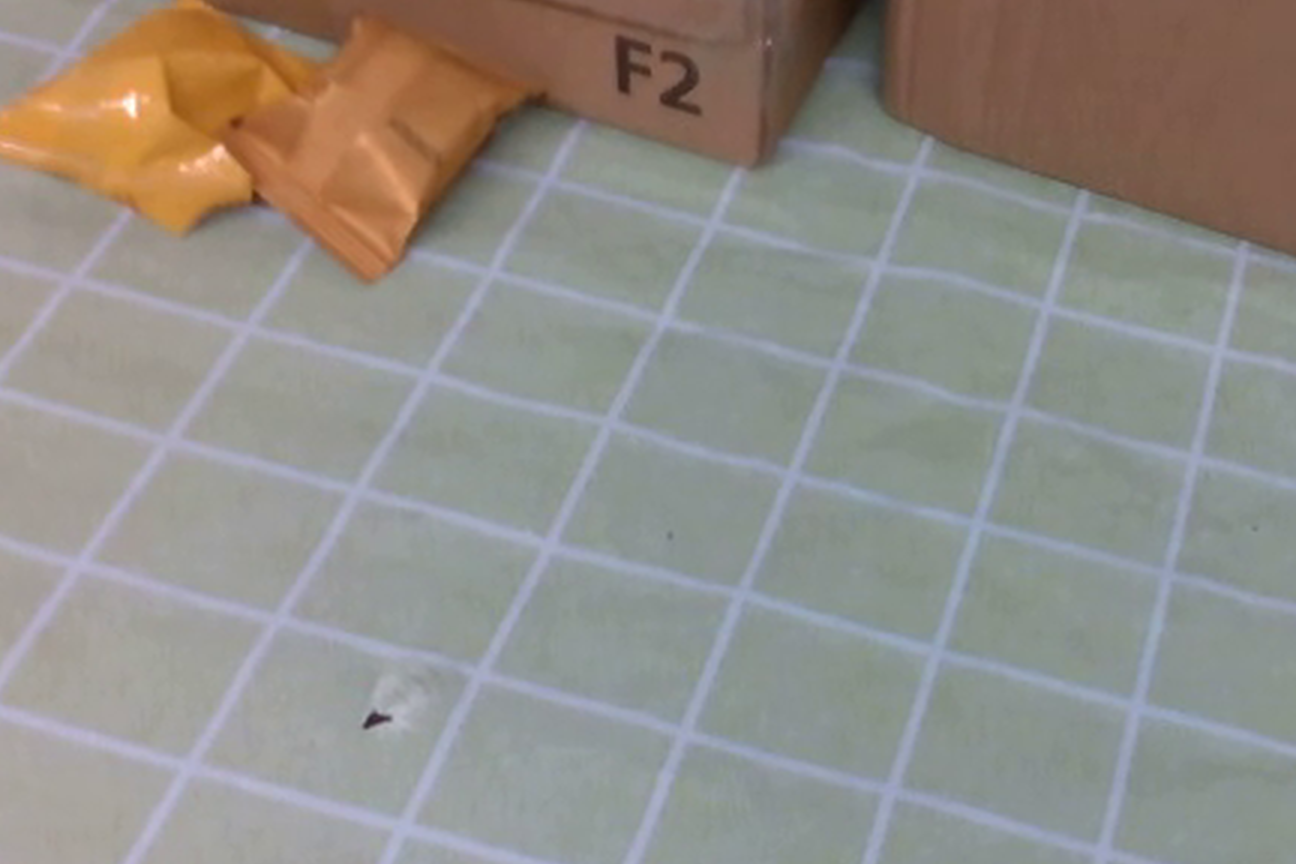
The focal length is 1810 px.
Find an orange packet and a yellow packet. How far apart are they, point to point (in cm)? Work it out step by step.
Orange packet: pixel (367, 133), depth ≈ 48.6 cm
Yellow packet: pixel (127, 103), depth ≈ 48.5 cm
Gap in the image plane ≈ 6.3 cm
Depth gap = 48.6 - 48.5 = 0.1 cm
Straight-line distance = sqrt(gap in the image plane^2 + depth gap^2) = sqrt(6.3^2 + 0.1^2) = 6.3 cm
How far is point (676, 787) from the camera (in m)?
0.403
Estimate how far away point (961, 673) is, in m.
0.429
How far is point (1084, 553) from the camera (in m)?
0.455
